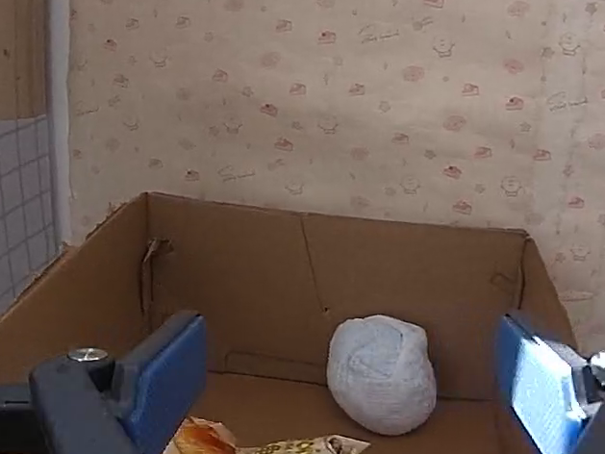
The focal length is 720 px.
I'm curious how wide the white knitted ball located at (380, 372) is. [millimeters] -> 56 millimeters
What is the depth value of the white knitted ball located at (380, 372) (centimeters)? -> 35.9 centimeters
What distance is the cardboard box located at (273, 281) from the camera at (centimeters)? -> 39.9 centimeters
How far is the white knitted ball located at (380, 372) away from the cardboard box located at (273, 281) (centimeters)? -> 8.2 centimeters
